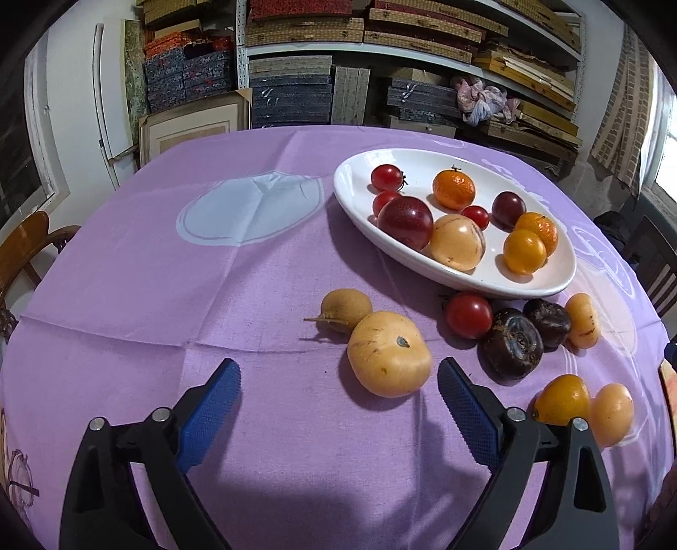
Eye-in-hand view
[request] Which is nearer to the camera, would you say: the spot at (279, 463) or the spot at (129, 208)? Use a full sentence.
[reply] Of the spot at (279, 463) and the spot at (129, 208), the lower depth value goes to the spot at (279, 463).
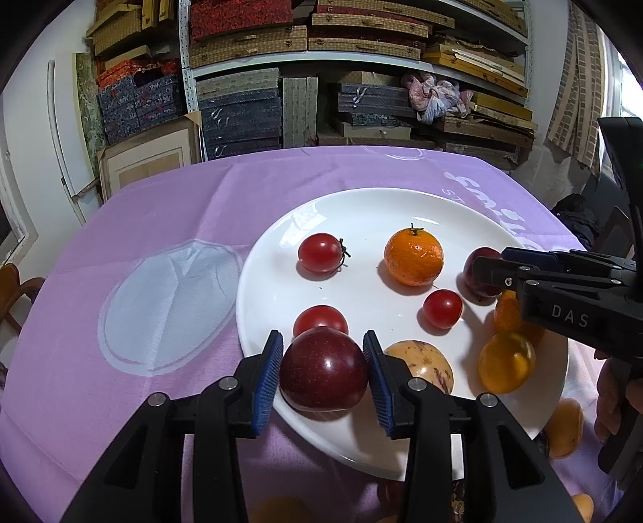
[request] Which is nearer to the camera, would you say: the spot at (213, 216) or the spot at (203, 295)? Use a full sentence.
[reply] Of the spot at (213, 216) and the spot at (203, 295), the lower depth value goes to the spot at (203, 295).
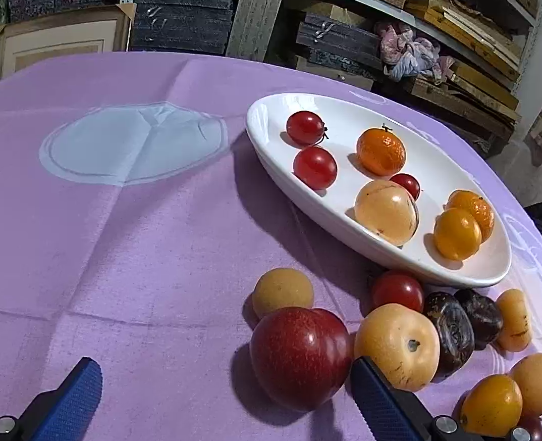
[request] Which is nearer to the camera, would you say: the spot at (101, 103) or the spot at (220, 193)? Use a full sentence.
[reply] Of the spot at (101, 103) and the spot at (220, 193), the lower depth value goes to the spot at (220, 193).
